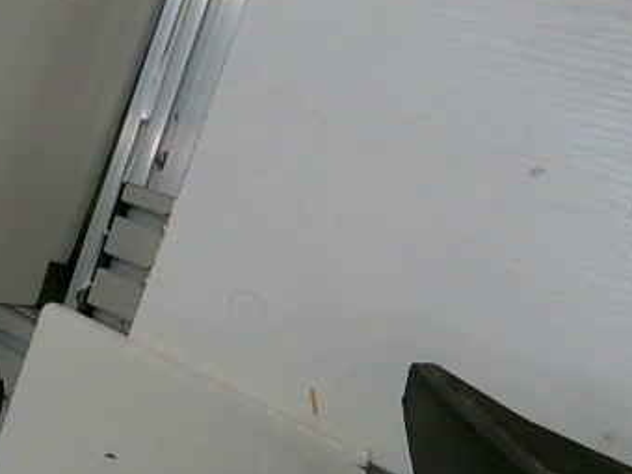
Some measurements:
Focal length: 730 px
Input: Estimate, in the real 3D scene, the distance from pixel [322, 372] to pixel [508, 123]. Answer in millimetres.
Output: 127 mm
Input: I'd like the distance from the camera to pixel [508, 123]. Answer in millimetres.
Output: 307 mm
Input: which one is more distant pixel [23, 283] or pixel [452, 157]
Output: pixel [23, 283]
Input: Please tell me the depth of pixel [322, 372] as seen from the camera. Answer in millimetres.
Output: 318 mm
